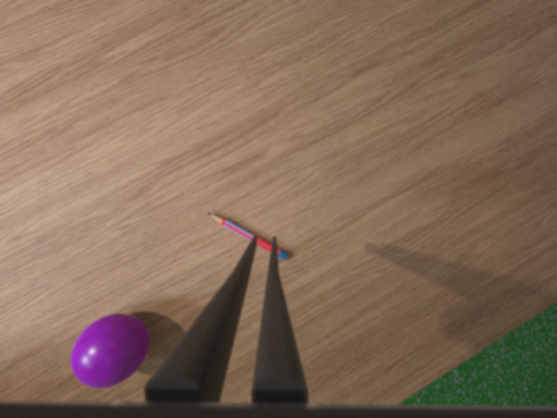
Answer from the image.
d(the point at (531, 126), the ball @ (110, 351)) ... 473 mm
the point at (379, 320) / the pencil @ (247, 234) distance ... 171 mm
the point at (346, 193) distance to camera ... 272 mm
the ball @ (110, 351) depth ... 201 mm
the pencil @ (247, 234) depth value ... 255 mm
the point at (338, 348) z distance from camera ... 276 mm
